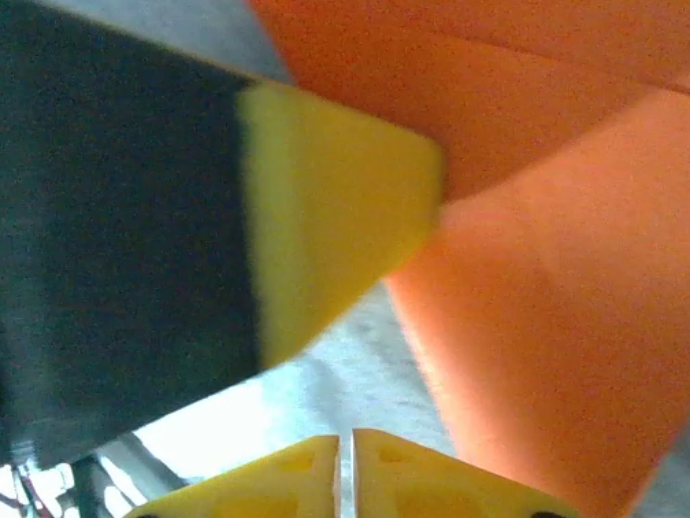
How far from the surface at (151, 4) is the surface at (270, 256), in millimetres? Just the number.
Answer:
96
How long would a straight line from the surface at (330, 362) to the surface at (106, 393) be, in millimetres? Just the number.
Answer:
63
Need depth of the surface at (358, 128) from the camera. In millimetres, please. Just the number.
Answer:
68
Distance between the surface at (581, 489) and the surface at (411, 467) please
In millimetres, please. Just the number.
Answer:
33
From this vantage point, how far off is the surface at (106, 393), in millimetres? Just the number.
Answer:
65
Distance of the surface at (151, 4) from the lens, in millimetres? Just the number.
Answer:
127
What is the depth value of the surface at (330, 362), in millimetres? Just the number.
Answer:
122
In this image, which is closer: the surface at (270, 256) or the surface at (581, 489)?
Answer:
surface at (270, 256)
